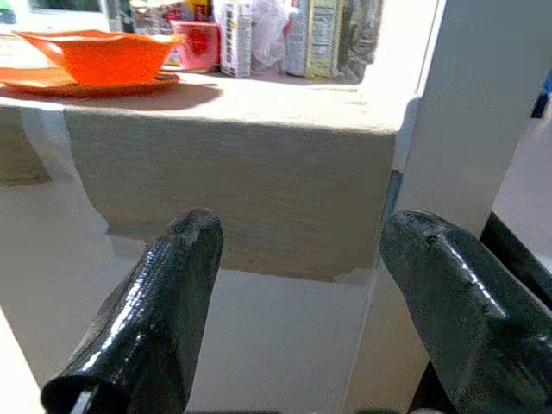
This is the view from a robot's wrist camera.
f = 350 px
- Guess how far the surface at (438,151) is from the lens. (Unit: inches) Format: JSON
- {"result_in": 12.5}
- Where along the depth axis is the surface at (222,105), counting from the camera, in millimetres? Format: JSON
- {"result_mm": 384}
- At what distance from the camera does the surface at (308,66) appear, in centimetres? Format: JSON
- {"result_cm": 61.3}
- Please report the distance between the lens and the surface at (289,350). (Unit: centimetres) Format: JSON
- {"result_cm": 48.8}
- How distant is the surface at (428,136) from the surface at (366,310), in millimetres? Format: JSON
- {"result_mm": 224}
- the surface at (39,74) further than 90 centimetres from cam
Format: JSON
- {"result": false}
